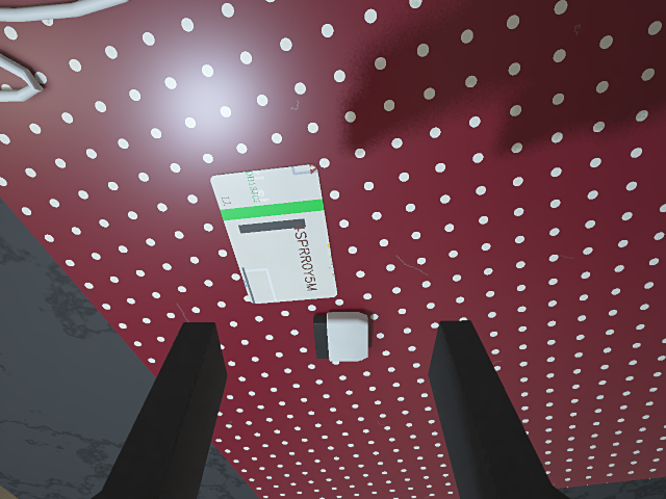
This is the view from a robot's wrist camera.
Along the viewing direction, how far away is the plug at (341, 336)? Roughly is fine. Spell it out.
Twenty-four centimetres.
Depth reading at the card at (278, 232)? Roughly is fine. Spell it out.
Twenty-one centimetres.
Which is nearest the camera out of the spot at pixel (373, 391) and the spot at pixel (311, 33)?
The spot at pixel (311, 33).
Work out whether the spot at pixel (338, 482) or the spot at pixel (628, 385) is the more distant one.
The spot at pixel (338, 482).
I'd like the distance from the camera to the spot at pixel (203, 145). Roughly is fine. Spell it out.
Nineteen centimetres.
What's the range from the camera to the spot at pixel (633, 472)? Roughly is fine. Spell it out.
Thirty-five centimetres.
